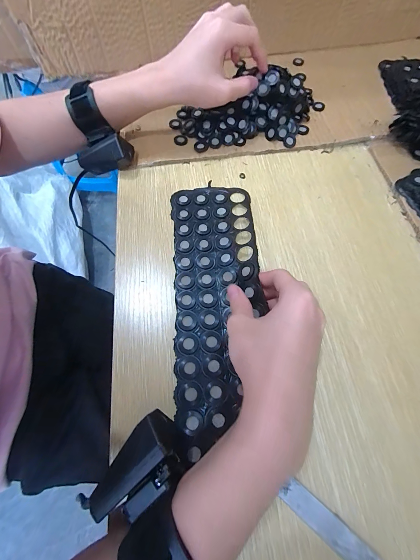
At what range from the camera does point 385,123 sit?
14.22 inches

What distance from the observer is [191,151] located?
1.103 feet

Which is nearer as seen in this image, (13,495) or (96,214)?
(13,495)

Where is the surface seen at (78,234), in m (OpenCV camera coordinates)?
(-0.541, -0.186, 1.001)

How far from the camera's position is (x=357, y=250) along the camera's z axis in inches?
11.40

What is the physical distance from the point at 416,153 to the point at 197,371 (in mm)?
420

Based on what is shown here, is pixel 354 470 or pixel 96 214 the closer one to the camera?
pixel 354 470

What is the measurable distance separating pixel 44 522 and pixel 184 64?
113.4cm

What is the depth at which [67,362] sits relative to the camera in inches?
14.73

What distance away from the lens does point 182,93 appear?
0.279 meters

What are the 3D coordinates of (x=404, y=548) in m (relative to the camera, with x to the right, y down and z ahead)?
(0.147, 0.202, 0.183)

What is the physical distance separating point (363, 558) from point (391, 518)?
0.118 ft

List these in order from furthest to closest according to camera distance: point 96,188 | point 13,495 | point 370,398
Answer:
1. point 96,188
2. point 13,495
3. point 370,398

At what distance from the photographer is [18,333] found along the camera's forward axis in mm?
337

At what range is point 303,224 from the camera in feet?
0.998

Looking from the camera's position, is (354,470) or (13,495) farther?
(13,495)

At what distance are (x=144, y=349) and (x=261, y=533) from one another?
17.0 cm

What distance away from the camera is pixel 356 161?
1.133 ft

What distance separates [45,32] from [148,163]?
0.270 m

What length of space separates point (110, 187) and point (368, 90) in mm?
1025

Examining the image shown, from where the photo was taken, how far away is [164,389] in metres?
0.222

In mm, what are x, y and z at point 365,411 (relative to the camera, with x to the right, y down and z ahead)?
(141, 119, 220)

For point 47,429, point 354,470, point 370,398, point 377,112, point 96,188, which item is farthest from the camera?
point 96,188
